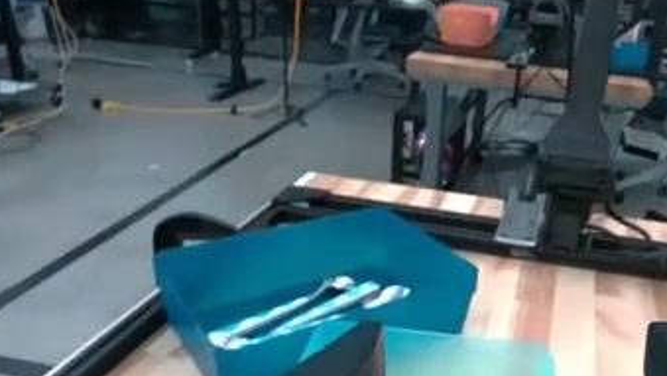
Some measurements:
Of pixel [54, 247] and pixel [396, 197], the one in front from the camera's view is pixel [396, 197].
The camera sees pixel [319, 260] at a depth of 0.69 m.
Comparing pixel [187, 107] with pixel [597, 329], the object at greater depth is pixel [187, 107].
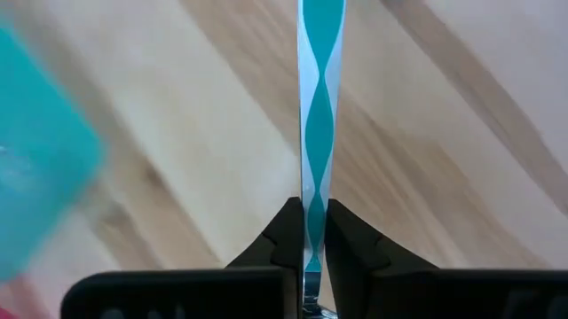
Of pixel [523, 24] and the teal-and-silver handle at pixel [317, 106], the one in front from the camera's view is the teal-and-silver handle at pixel [317, 106].
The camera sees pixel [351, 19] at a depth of 0.16 m.
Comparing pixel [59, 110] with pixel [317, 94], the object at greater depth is pixel [59, 110].
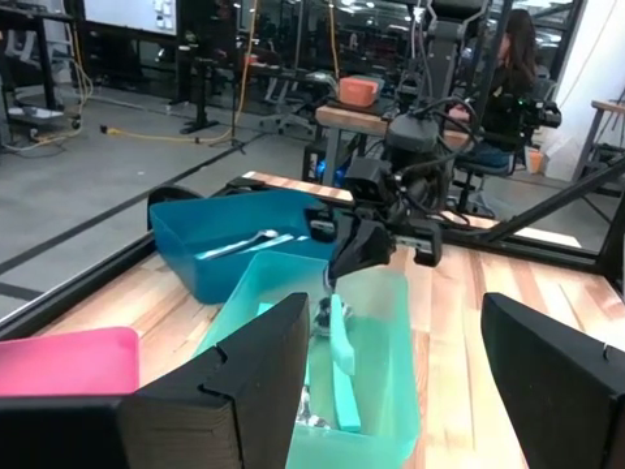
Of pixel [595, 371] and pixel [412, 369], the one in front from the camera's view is pixel [595, 371].
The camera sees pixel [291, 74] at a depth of 3.65 m.
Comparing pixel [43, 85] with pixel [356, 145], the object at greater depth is pixel [43, 85].
